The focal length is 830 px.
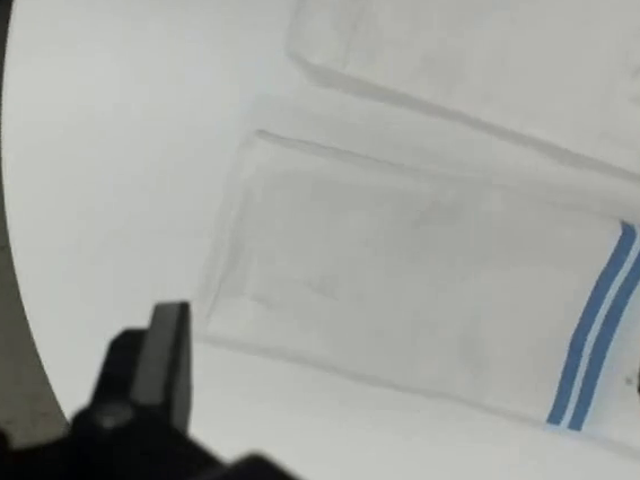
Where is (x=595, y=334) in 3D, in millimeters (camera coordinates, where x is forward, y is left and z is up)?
(550, -177, -61)

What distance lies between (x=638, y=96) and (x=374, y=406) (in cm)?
25.9

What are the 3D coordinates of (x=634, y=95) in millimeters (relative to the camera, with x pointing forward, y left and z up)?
(513, -188, 87)

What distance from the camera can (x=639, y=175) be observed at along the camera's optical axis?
0.526m

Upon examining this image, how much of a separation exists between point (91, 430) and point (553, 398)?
19.63 inches

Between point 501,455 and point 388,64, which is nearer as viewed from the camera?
point 388,64

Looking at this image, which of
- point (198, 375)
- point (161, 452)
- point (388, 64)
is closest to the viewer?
point (161, 452)

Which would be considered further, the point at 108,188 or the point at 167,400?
the point at 108,188

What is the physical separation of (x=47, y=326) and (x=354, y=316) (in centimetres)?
20.4

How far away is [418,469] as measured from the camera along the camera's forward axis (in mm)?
586

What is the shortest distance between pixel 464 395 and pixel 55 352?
10.89 inches

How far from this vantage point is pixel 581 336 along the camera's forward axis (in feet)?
1.804

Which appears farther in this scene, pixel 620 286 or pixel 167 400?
pixel 620 286

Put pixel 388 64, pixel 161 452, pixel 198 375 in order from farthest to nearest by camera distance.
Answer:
pixel 198 375 > pixel 388 64 > pixel 161 452

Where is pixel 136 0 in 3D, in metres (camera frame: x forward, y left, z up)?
(0.482, 0.109, 0.141)

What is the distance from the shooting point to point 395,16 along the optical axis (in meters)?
0.495

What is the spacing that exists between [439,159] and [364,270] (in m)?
0.085

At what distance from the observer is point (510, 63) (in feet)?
1.661

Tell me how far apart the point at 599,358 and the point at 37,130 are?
38.9 centimetres

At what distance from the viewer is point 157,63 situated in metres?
0.494

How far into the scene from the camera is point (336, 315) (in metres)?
0.547

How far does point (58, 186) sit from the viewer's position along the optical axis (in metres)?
0.512

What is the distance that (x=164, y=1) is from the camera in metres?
0.483
